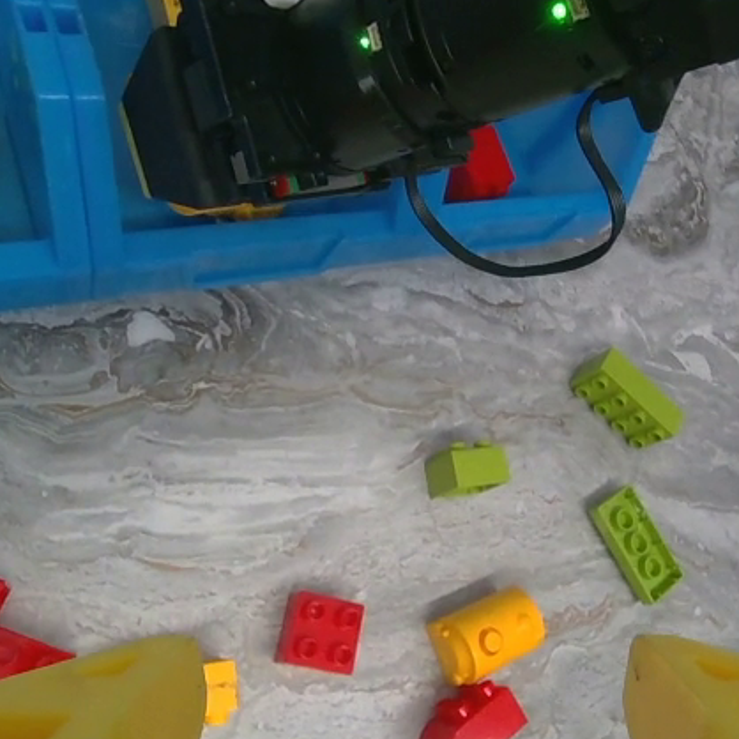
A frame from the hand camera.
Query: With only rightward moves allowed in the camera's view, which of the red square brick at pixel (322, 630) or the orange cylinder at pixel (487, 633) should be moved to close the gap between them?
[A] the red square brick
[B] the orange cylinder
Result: [A] the red square brick
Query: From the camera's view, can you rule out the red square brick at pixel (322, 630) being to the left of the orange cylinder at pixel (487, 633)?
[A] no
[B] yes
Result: [A] no
